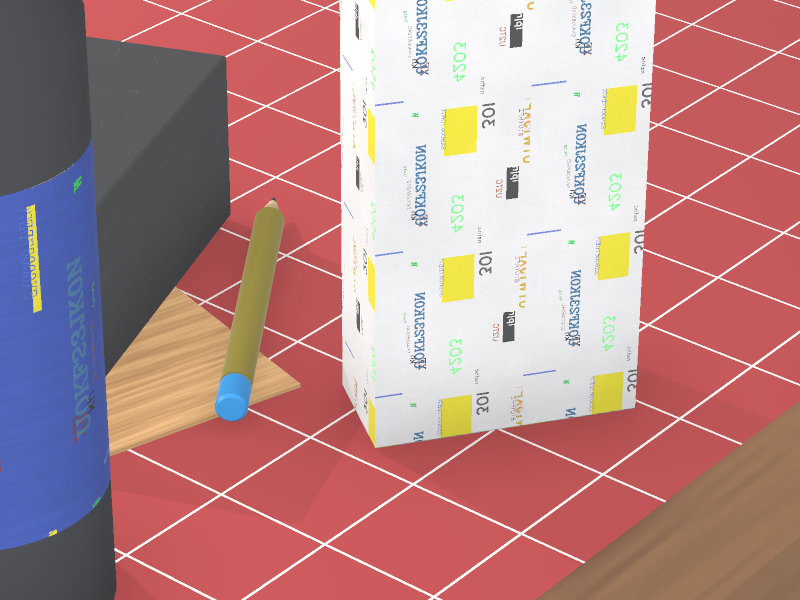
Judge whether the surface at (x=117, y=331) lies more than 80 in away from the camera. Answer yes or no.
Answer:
No
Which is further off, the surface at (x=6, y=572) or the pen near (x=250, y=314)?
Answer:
The pen near (x=250, y=314)
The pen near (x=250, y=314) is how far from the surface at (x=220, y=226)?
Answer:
Around 3.2 in
